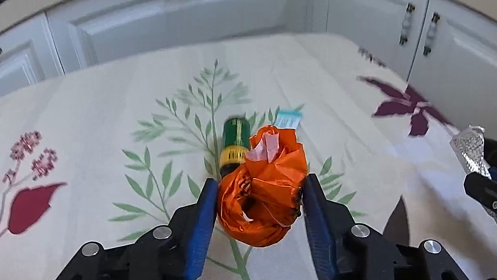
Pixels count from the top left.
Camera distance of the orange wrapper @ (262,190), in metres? 0.106 metres
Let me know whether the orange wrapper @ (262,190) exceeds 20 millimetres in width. yes
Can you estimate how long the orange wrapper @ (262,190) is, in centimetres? 5.8 centimetres
